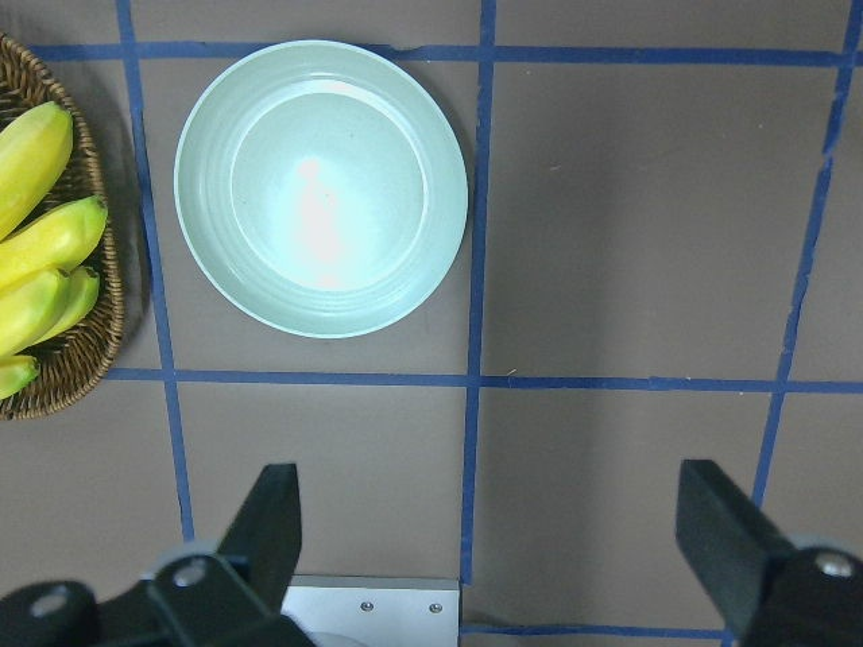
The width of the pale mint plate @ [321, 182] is 196mm.
